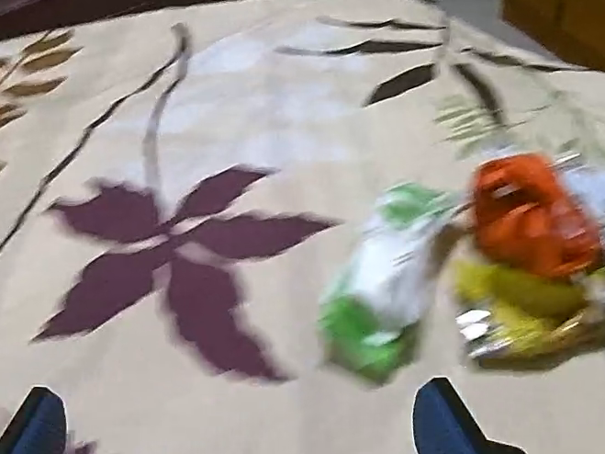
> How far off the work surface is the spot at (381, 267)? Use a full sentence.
Relative to the work surface, the height of the spot at (381, 267) is 23 millimeters.
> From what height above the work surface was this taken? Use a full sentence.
The camera is 165 millimeters above the work surface.
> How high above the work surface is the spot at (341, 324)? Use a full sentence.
Relative to the work surface, the height of the spot at (341, 324) is 15 millimeters.
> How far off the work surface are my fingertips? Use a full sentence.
The fingertips are 49 millimeters off the work surface.
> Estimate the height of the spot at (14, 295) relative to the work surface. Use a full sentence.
The spot at (14, 295) is 0 millimeters above the work surface.
